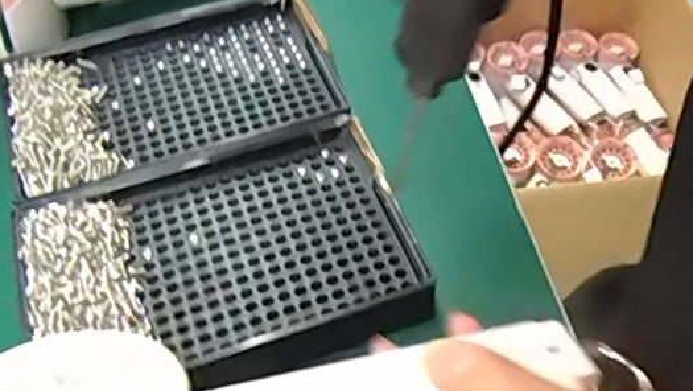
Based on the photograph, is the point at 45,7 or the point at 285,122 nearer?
the point at 285,122

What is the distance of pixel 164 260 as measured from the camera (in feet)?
0.90

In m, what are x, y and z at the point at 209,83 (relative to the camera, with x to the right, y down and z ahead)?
(-0.060, -0.049, 0.333)

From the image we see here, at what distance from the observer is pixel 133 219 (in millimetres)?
286

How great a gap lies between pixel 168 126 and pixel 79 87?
0.05 m

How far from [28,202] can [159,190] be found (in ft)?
0.15

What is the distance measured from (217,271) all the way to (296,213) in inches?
1.48

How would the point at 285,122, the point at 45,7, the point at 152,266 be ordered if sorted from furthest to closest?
the point at 45,7, the point at 285,122, the point at 152,266

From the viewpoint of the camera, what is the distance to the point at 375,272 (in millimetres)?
268

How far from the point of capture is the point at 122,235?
0.28m

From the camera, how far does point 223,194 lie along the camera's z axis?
0.962ft

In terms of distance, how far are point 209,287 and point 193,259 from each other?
0.54 inches

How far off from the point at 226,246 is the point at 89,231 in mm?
50

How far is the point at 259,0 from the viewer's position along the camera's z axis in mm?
359

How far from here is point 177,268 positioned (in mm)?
272

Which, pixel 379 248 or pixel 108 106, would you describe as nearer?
pixel 379 248

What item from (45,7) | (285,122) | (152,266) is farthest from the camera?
(45,7)

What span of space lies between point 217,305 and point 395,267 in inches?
2.53

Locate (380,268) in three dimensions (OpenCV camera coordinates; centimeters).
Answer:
(1.2, 2.7, 27.0)

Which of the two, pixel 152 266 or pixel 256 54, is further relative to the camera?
pixel 256 54

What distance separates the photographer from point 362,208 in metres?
0.29

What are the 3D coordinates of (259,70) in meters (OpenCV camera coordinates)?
(-0.039, -0.055, 0.337)

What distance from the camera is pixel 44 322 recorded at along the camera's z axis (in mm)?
249
